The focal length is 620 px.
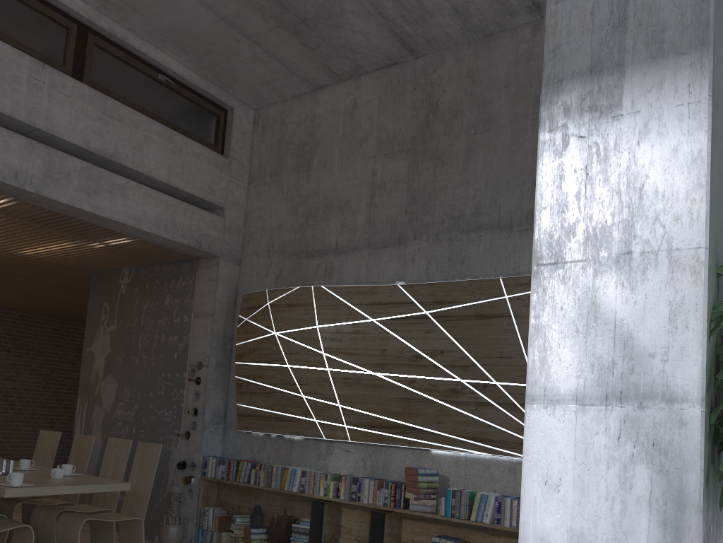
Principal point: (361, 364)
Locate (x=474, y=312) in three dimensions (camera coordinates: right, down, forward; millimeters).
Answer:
(986, -461, 5419)

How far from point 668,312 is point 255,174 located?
21.4 ft

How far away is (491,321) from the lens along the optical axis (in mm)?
5316

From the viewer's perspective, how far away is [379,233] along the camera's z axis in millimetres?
6138

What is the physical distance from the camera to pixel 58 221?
242 inches

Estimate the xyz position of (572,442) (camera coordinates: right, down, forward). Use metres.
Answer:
(0.52, 0.19, 1.51)

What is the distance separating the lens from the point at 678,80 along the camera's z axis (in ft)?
4.81

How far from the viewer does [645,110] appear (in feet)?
4.93

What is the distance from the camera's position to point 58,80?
214 inches

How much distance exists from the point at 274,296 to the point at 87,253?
8.45 feet

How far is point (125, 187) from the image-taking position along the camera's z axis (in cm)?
599

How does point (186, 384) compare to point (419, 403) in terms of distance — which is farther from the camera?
point (186, 384)

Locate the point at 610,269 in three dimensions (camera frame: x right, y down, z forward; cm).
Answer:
(61, -23, 151)

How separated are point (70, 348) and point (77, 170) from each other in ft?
30.1

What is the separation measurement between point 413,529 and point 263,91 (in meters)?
5.02

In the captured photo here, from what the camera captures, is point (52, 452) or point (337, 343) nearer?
point (337, 343)

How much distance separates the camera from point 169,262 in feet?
24.5

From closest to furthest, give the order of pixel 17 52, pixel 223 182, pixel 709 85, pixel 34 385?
1. pixel 709 85
2. pixel 17 52
3. pixel 223 182
4. pixel 34 385

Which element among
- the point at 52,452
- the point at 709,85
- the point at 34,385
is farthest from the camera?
the point at 34,385

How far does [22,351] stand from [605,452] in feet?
45.3

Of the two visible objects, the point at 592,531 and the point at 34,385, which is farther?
the point at 34,385

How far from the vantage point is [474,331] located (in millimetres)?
5395

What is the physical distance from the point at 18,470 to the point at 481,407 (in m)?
4.07
